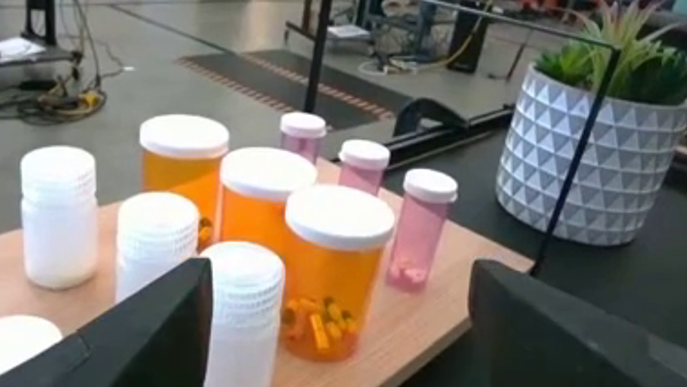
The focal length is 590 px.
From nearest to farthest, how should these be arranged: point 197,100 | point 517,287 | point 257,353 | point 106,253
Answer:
1. point 517,287
2. point 257,353
3. point 106,253
4. point 197,100

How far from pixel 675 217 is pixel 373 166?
24.5cm

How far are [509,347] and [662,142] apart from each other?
1.476ft

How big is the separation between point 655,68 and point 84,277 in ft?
1.45

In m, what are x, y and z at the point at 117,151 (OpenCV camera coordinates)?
(-0.801, -0.148, 2.011)

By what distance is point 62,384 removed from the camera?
59 mm

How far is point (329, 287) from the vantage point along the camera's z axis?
25.2cm

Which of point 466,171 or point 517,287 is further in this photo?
point 466,171

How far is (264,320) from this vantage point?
218 mm

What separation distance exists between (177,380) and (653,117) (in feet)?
1.54

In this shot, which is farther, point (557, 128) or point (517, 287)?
point (557, 128)

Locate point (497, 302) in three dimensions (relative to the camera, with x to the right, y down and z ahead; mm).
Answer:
(24, 18, 98)

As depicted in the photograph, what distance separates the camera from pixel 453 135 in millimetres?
565

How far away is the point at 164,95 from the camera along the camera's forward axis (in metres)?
2.46

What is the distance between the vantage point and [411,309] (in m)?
0.29

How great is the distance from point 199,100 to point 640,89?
216.8 centimetres

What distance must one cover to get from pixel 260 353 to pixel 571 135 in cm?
35.1

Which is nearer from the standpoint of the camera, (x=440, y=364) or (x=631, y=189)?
(x=440, y=364)

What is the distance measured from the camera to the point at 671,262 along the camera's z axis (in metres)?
0.40

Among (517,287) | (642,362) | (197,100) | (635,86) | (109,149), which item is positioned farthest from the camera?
(197,100)

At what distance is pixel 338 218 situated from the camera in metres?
0.26

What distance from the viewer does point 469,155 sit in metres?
0.54

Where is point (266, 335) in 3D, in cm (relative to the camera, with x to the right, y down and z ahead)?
(-2.9, 5.3, 22.0)
